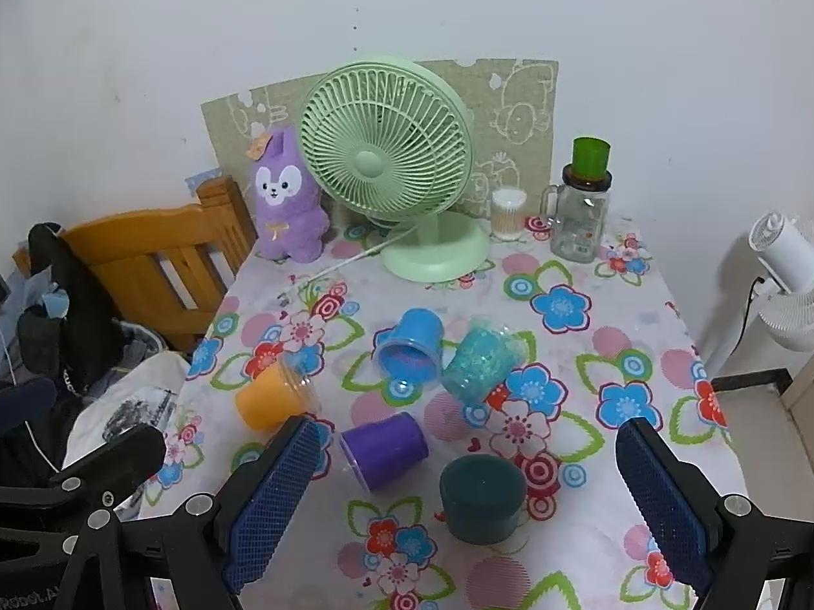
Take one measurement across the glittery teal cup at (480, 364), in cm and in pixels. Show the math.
Real span ≈ 6.2 cm
Opposite edges: (458, 344), (501, 383)
Span in the image = √((501 - 458)² + (383 - 344)²) = 58 px
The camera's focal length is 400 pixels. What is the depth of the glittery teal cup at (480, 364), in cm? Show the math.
Distance = focal length · real span / span in the image = 400 · 6.2 / 58 = 42.8 cm
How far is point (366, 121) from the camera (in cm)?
36.7
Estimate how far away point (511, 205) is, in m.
0.60
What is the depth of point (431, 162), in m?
0.40
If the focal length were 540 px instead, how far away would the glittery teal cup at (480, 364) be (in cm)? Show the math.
Distance = focal length · real span / span in the image = 540 · 6.2 / 58 = 57.7 cm
